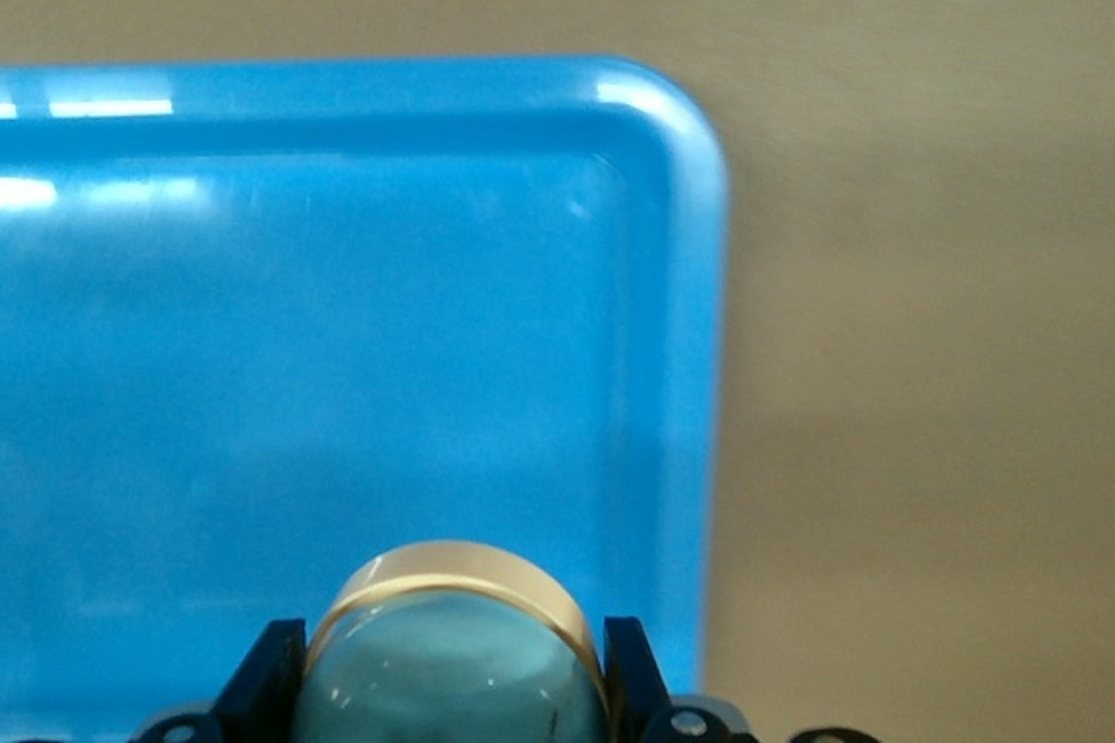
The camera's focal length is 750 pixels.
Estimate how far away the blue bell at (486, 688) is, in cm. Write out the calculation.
Actual size ~ 5.5 cm
Edges: (301, 688), (604, 688)
Size in the image = 604 - 301 = 303 px
Depth = focal length * actual size / size in the image = 750 * 5.5 / 303 = 13.6 cm
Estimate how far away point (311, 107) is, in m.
0.197
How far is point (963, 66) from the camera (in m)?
0.224
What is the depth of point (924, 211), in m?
0.236
